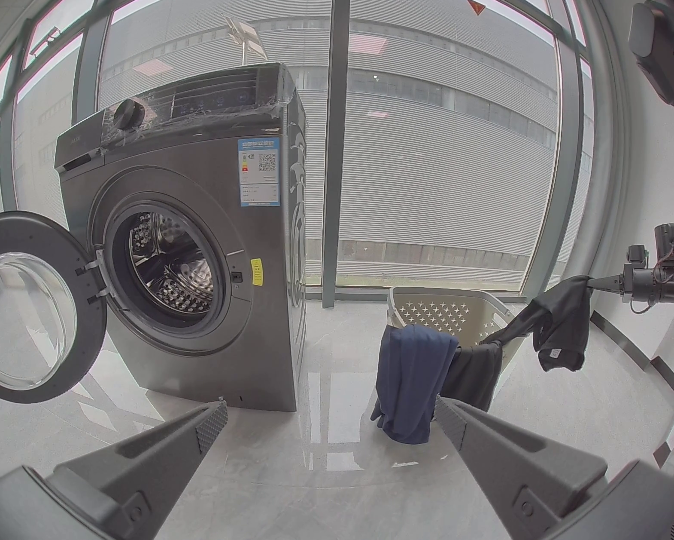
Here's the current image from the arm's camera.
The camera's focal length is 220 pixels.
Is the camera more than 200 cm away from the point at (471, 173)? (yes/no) No.
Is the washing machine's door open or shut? The washing machine's door is open.
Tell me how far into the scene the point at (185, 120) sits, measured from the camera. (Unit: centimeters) 27.9
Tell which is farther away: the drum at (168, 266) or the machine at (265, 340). drum
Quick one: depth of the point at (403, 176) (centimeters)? 110.2
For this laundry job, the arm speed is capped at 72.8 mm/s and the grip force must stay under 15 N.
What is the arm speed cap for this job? 72.8 mm/s
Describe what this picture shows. A dark grey front-loading washing machine stands by large windows, next to a pale laundry basket with dark clothes hanging over its edge, while a gripper at the right holds a black garment.
